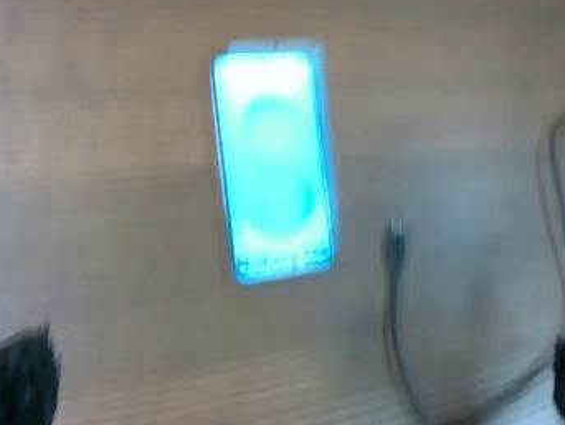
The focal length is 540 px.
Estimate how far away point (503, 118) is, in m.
0.434
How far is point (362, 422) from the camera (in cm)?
37.8
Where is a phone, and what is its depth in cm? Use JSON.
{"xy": [270, 105], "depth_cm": 35.8}
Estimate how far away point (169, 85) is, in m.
0.339
